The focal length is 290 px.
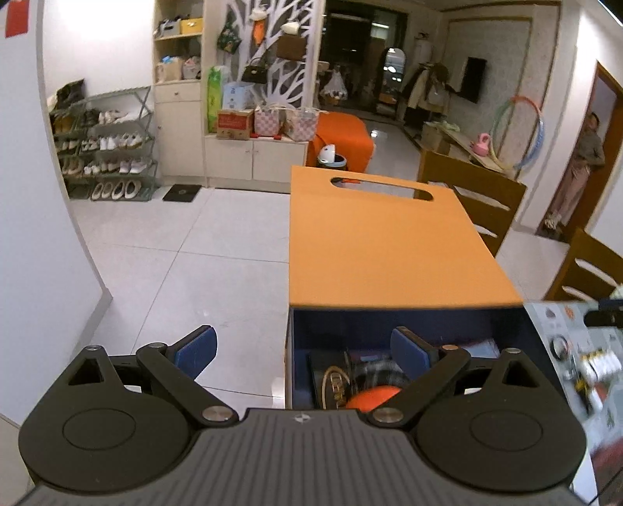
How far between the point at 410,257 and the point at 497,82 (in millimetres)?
3439

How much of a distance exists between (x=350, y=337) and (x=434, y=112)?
4.543 meters

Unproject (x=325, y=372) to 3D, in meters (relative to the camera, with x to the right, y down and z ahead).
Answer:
(0.028, 0.149, 0.362)

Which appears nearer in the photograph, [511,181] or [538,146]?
[511,181]

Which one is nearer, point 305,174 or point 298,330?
point 298,330

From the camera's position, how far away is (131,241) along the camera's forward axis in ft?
5.506

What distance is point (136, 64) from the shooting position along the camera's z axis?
1485mm

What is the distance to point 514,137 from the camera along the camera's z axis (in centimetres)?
220.1

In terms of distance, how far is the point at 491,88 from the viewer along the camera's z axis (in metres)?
2.417

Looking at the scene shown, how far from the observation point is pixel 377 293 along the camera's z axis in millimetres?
371

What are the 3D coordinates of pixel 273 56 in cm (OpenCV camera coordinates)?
(-23.2, -151.9, 177.2)

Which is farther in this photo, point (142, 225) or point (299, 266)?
point (142, 225)

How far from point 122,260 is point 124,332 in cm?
54.1

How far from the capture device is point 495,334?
423 mm

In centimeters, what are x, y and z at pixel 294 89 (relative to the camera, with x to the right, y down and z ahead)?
(-7.7, -131.0, 196.4)

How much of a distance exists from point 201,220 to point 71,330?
1.158 meters

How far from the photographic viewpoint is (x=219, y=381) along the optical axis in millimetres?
1121

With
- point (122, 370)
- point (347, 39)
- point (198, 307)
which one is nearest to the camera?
point (122, 370)

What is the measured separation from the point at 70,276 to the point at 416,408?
1.384 metres

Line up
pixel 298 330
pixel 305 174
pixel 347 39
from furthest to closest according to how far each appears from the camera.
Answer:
1. pixel 347 39
2. pixel 305 174
3. pixel 298 330

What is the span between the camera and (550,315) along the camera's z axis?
1.605ft

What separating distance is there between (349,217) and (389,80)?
203.02 inches

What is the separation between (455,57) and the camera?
3.089m
